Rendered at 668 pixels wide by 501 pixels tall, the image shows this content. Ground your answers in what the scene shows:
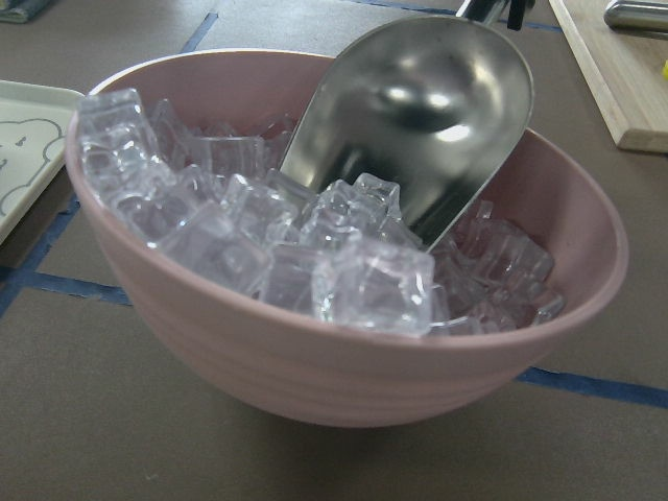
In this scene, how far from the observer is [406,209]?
197 millimetres

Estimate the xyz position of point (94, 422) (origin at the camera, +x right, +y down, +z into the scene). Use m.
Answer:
(-0.106, 0.074, 0.213)

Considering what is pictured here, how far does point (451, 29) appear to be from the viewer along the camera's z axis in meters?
0.211

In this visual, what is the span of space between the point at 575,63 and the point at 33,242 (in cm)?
46.1

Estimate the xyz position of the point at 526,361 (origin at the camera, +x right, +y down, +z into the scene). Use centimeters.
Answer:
(5.5, 3.1, 13.9)

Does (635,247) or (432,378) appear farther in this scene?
(635,247)

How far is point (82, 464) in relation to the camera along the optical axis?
20.2 centimetres

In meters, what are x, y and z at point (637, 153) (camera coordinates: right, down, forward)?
(0.228, -0.075, 0.365)

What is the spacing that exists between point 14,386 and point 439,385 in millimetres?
199

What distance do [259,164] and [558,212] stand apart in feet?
0.433

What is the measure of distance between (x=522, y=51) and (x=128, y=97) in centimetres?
39.8

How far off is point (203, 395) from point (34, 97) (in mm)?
271

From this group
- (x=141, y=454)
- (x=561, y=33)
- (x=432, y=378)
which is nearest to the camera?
(x=432, y=378)

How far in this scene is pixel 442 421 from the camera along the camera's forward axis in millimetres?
223

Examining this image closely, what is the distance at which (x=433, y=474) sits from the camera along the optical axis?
20.8 cm

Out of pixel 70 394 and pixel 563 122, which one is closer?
pixel 70 394

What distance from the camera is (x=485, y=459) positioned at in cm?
21.4

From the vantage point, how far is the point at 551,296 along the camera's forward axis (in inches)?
7.23

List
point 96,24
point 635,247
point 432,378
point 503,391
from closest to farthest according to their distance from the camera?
point 432,378
point 503,391
point 635,247
point 96,24

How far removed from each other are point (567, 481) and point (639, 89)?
33.0 centimetres

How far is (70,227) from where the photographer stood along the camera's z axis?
0.284 m

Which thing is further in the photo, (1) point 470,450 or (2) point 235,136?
(2) point 235,136

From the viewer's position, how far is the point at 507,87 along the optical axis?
0.201 m
